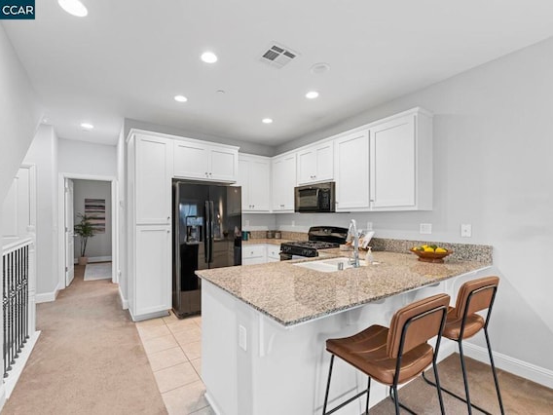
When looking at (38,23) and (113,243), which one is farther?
(113,243)

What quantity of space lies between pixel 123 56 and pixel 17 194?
3153 mm

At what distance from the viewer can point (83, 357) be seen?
2548mm

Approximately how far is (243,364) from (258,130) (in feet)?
12.0

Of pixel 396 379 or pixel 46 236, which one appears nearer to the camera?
pixel 396 379

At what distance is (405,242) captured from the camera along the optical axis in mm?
3166

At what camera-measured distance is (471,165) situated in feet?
8.74

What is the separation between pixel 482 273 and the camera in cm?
260

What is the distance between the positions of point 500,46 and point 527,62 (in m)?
0.27

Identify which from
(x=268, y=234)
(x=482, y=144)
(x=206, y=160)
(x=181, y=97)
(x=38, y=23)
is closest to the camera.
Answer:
(x=38, y=23)

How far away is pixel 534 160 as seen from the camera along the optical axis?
2.31 meters

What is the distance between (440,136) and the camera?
289 centimetres

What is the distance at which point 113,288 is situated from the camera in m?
4.91

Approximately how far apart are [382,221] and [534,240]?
1.41m

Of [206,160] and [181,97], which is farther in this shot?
[206,160]

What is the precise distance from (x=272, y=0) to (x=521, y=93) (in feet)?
7.35

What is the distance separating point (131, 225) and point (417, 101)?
379cm

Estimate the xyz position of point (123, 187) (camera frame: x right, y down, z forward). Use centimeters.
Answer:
(-234, -30, 406)

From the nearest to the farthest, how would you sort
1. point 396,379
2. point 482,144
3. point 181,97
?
point 396,379
point 482,144
point 181,97

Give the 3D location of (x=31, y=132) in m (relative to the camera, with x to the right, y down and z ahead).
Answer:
(-2.74, -0.84, 2.95)

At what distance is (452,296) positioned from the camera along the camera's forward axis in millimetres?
2740

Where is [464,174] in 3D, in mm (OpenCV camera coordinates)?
(1830, -318, 2710)

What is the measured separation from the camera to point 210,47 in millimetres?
2242
